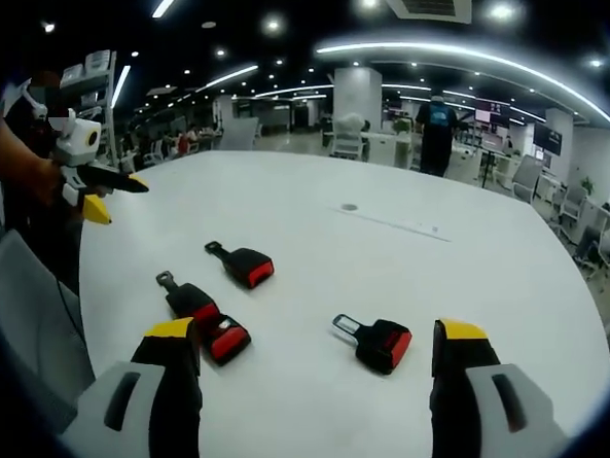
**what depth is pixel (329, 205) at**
I'd say 0.579 meters.

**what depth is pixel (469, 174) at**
I'd say 2.551 meters.

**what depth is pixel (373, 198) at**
I'd say 0.636 meters.

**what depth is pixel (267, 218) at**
I'd say 0.516 meters.

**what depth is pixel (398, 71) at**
I'd say 3.898 meters.

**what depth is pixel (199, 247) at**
I'd say 0.400 meters.

